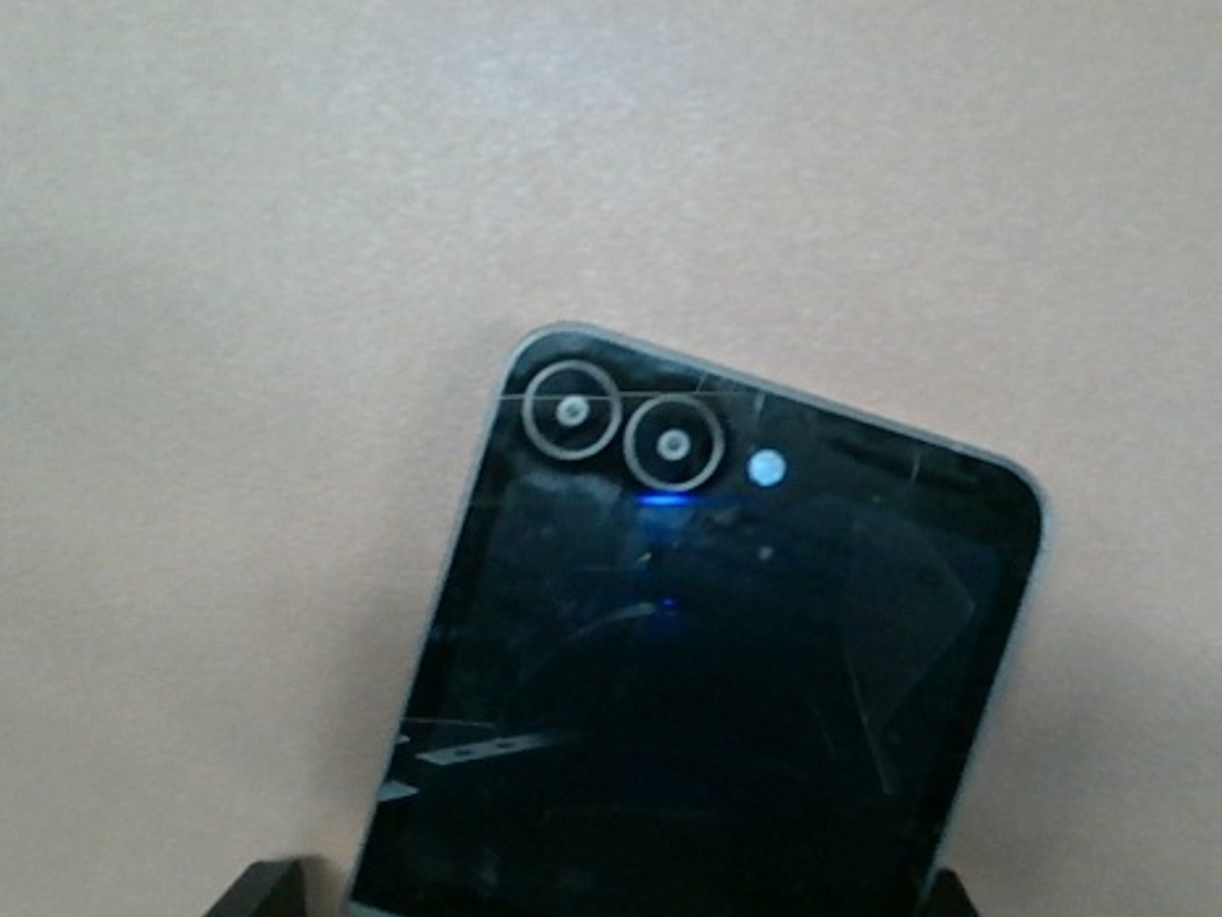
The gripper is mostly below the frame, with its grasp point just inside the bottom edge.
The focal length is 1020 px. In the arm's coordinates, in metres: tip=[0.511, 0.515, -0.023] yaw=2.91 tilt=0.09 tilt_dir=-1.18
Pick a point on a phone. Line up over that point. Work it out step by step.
Phone: pixel (710, 676)
Where the gripper would land: (612, 892)
Gap right in the picture ≈ 0.016 m
Gap up in the picture ≈ 0.040 m
Picture right, in the arm's axes = (cos(yaw), sin(yaw)) = (cos(2.91), sin(2.91)) = (-0.973, 0.230)
Picture up, in the arm's axes = (-sin(yaw), cos(yaw)) = (-0.230, -0.973)
Move = gap right * picture right + gap up * picture up = 0.016 * (-0.973, 0.230) + 0.040 * (-0.230, -0.973) = (-0.025, -0.035) m
New position = tip + move = (0.511, 0.515) + (-0.025, -0.035) = (0.486, 0.480) m
Length of the move = sqrt((-0.025)^2 + (-0.035)^2) = 0.043 m
Lined up to begin with (within 0.02 m)? 0.043 >= 0.02, so no
